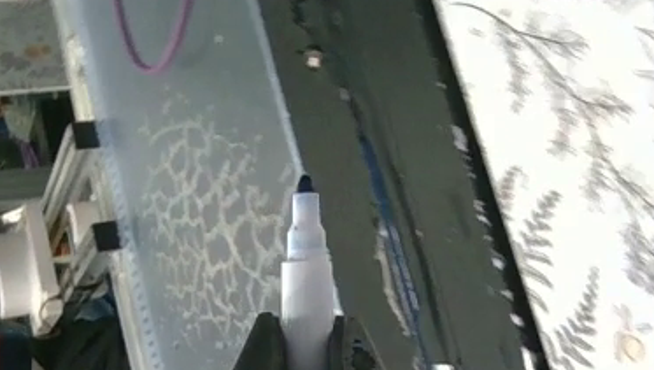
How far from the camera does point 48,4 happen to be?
0.895 metres

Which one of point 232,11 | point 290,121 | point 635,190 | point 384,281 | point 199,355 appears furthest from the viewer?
point 199,355

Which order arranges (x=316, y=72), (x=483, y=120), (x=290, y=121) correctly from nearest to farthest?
(x=483, y=120), (x=316, y=72), (x=290, y=121)

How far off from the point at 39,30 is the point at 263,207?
6.601 ft

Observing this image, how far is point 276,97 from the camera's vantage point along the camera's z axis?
0.419 m

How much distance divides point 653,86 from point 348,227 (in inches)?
6.95

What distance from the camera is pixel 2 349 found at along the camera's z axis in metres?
1.015

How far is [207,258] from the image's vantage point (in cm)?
54.2

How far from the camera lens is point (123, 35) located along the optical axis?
650 mm

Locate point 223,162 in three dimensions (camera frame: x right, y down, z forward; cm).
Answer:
(-6.7, -1.4, 49.5)

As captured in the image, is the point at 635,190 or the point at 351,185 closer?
the point at 635,190

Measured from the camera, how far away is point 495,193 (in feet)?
0.938

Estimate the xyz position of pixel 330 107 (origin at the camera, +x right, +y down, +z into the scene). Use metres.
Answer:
(0.001, -0.037, 0.371)

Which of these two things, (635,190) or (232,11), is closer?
(635,190)

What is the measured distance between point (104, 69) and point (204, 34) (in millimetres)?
253

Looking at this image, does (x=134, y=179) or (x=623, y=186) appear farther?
(x=134, y=179)

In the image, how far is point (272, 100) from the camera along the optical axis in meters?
0.425

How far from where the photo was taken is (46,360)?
3.304ft

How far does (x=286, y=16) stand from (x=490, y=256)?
18.0 cm

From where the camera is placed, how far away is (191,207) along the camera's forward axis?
1.817 feet

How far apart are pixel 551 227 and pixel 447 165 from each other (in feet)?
0.184

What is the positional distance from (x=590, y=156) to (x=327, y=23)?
0.162 m

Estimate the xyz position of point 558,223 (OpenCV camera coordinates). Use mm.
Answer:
(79, 13, 259)
